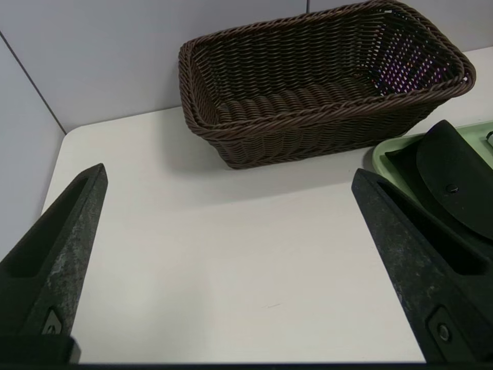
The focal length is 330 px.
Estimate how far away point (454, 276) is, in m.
0.07
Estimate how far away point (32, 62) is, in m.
0.47
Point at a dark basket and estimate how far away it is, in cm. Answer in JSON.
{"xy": [307, 85], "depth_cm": 49.6}
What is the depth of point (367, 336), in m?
0.28
